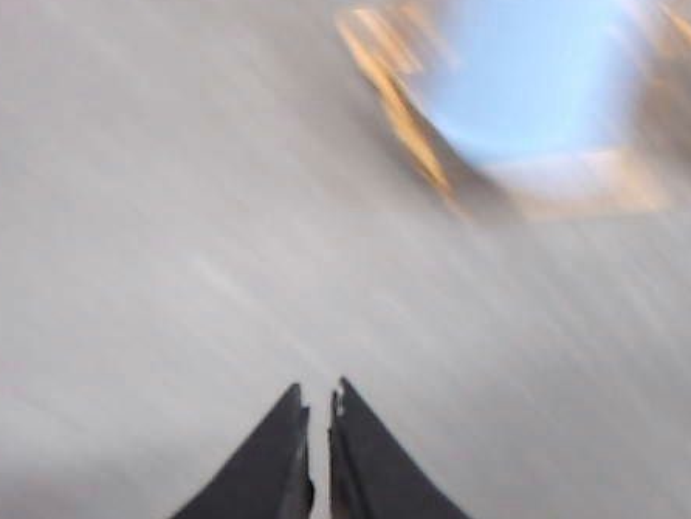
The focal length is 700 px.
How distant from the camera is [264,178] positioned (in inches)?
13.86

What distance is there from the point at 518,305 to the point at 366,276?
0.07 meters

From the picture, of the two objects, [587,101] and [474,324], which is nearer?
[587,101]

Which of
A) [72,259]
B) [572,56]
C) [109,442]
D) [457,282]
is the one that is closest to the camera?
[109,442]

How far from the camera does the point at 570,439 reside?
11.14 inches

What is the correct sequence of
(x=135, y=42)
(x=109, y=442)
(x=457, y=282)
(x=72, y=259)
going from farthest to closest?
(x=135, y=42) → (x=457, y=282) → (x=72, y=259) → (x=109, y=442)

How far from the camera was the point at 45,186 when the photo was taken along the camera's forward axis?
32.7cm

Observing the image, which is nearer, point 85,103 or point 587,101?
point 587,101

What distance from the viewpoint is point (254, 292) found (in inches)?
12.05

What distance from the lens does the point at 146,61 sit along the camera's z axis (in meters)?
0.40

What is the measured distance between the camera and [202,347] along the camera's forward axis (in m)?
0.28

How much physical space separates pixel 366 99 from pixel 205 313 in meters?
0.17

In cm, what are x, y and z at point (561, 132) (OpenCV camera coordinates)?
(8.9, -5.3, 29.5)

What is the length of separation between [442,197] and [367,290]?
7.6 centimetres

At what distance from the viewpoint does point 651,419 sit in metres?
0.29

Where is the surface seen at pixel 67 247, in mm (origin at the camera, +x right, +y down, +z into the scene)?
(-122, -5, 306)

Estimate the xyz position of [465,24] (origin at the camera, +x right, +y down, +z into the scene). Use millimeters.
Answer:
(51, -101, 302)

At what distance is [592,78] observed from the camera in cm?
27.9

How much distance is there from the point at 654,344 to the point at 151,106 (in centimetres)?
27.6

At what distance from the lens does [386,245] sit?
1.098ft

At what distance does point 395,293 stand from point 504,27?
121 mm

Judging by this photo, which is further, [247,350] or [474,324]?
[474,324]

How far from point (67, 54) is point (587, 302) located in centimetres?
30.8
